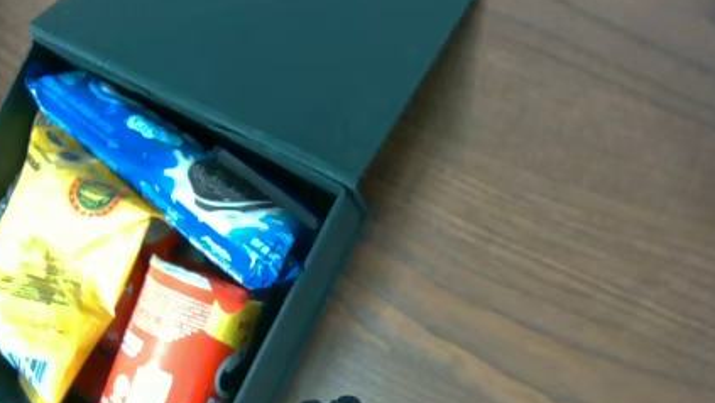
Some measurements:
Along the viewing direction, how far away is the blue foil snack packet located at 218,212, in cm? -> In camera coordinates, the blue foil snack packet located at 218,212 has a depth of 26.3 cm.
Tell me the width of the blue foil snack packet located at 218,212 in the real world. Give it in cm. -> Edge to edge, the blue foil snack packet located at 218,212 spans 3.8 cm.
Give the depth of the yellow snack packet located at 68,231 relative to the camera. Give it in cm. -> The yellow snack packet located at 68,231 is at a depth of 27.9 cm.
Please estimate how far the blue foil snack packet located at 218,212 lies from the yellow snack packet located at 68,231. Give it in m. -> A string stretched from the blue foil snack packet located at 218,212 to the yellow snack packet located at 68,231 would measure 0.082 m.
